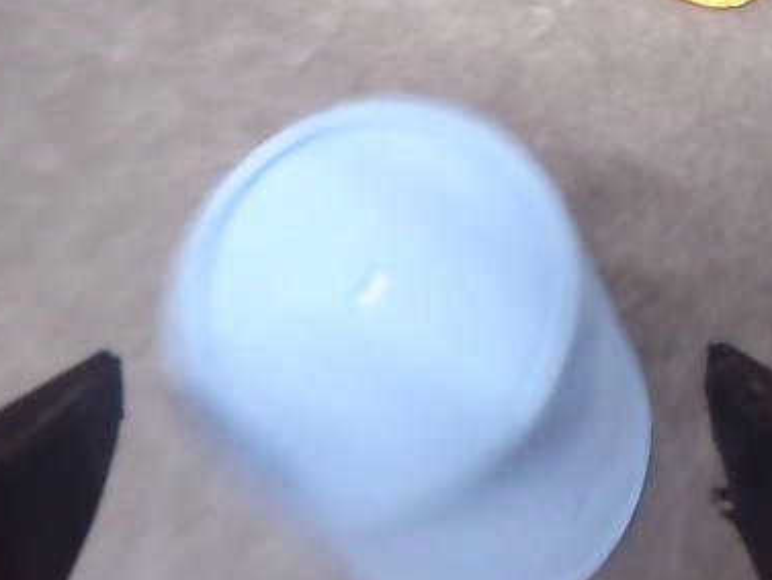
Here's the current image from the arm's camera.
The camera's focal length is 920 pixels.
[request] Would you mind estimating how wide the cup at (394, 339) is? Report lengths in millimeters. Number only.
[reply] 55
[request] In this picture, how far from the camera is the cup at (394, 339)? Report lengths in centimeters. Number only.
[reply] 12.3
